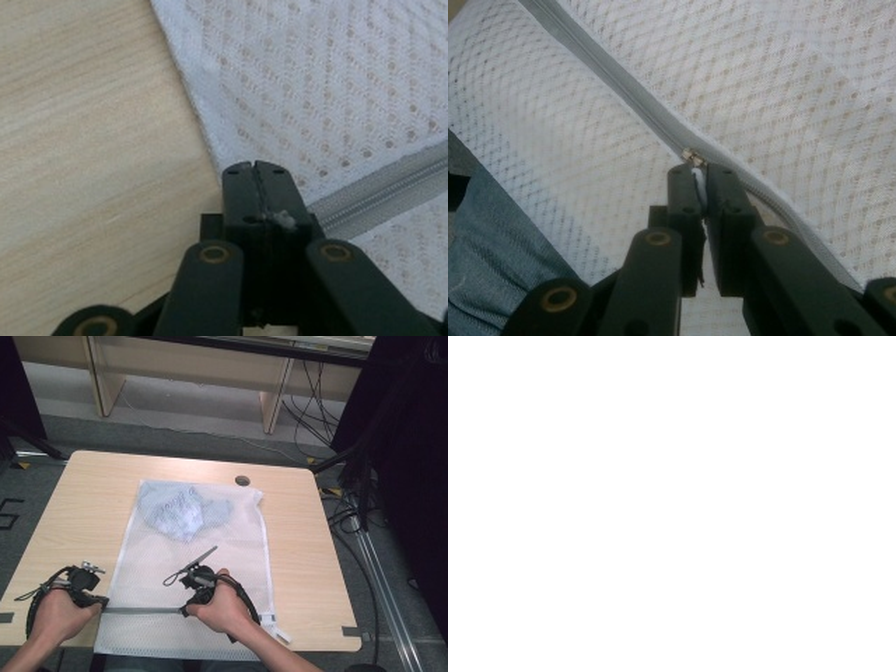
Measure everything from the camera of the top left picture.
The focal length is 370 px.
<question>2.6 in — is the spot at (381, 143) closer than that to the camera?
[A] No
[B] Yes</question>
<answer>[A]</answer>
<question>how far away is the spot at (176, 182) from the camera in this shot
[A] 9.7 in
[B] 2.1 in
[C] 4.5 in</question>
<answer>[C]</answer>
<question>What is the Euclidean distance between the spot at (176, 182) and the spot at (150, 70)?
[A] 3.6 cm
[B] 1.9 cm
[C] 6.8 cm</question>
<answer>[A]</answer>
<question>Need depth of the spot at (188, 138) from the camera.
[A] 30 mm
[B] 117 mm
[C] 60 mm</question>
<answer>[B]</answer>
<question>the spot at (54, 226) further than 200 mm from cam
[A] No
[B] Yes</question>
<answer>[A]</answer>
